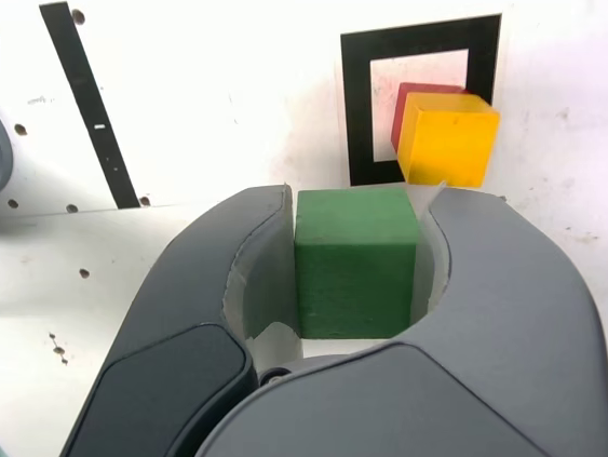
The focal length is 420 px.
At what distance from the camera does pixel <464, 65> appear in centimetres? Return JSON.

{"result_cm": 27.3}

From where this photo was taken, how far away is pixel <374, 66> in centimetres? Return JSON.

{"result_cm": 27.6}

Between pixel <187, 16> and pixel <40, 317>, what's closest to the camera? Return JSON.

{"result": "pixel <187, 16>"}

